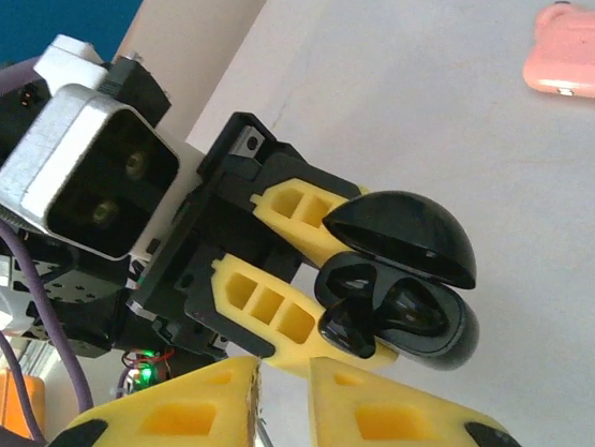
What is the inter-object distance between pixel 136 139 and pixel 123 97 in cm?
1.6

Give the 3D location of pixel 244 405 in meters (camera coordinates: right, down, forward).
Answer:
(-0.009, 0.030, 0.069)

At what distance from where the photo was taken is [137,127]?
0.114 meters

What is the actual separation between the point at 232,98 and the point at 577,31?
0.406 meters

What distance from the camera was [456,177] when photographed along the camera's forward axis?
0.272 m

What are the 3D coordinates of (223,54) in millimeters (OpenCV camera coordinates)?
(-116, -265, 652)

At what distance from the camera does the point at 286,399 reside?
0.306 meters

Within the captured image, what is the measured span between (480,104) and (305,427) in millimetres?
244

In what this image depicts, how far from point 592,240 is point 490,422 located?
181 millimetres

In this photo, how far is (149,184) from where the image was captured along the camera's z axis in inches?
5.03

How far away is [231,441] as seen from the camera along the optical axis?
0.191 ft

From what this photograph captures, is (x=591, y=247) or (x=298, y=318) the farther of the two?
(x=591, y=247)

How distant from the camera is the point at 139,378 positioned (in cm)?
42.8

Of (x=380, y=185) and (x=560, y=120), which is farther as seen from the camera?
(x=380, y=185)

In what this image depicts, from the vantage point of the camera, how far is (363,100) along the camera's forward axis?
36.1 cm

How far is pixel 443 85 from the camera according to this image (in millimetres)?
306

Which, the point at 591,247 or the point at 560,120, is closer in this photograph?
the point at 591,247
